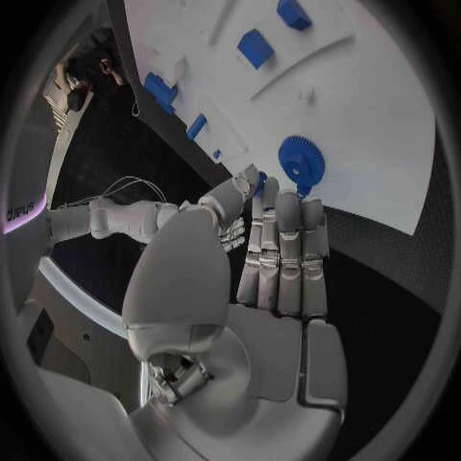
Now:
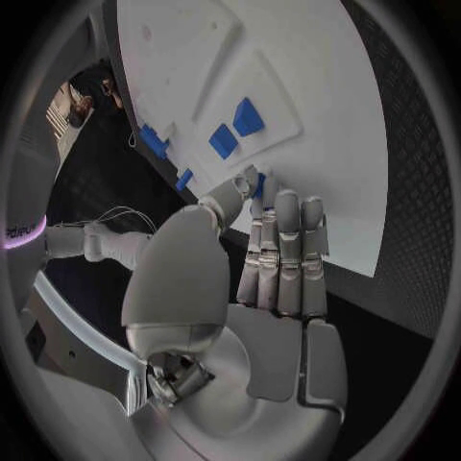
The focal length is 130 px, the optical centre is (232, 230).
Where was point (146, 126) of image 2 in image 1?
[151, 74]
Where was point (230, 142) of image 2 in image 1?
[264, 50]
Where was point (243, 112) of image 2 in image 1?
[288, 2]
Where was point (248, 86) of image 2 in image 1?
out of view
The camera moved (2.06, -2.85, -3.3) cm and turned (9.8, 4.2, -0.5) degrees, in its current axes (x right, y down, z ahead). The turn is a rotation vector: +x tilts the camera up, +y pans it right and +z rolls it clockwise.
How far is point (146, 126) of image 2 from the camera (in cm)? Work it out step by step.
Same point in image 1: (151, 74)
Lens distortion: too large to triangulate
Estimated depth ≈ 18.7 cm
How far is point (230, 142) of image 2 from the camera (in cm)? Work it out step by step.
Same point in image 1: (264, 50)
Lens distortion: too large to triangulate
Estimated depth ≈ 10.6 cm
